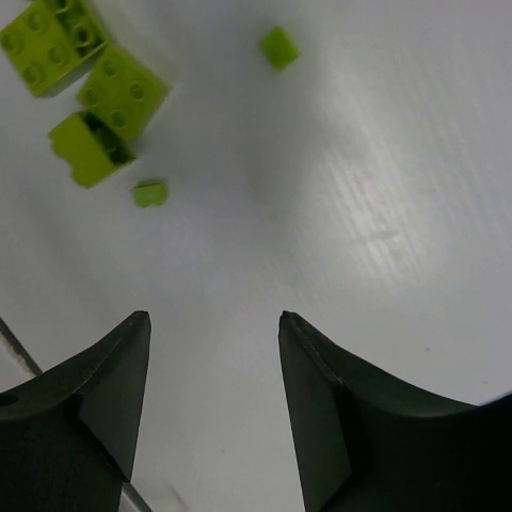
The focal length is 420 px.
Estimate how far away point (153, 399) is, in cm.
28.7
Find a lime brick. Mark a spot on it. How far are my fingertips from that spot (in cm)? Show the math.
Where the fingertips would meet: pixel (213, 322), depth ≈ 14.9 cm
Lime brick: pixel (122, 91), depth ≈ 19.4 cm
Forward = object depth - fingertip depth = 19.4 - 14.9 = 4.5 cm
Right of the fingertips ≈ -4.3 cm
Down from the fingertips ≈ -10.1 cm
Total distance = sqrt(forward^2 + right^2 + down^2) = sqrt(4.5^2 + (-4.3)^2 + (-10.1)^2) = 11.9 cm
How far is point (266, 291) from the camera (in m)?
0.245
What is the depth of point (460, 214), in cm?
21.4
